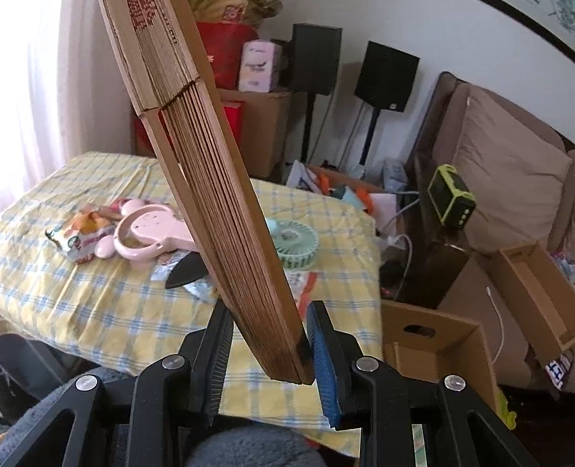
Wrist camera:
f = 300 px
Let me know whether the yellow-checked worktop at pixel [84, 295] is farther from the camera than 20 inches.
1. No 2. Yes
1. No
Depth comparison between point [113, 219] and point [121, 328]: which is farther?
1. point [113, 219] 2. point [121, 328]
1. point [113, 219]
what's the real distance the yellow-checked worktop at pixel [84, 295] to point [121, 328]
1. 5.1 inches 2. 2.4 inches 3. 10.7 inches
2. 2.4 inches
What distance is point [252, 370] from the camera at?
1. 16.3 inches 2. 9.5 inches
2. 9.5 inches
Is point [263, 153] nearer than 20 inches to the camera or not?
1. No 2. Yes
1. No
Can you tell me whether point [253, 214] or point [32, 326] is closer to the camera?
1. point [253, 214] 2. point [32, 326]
1. point [253, 214]
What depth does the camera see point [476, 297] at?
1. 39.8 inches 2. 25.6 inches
2. 25.6 inches
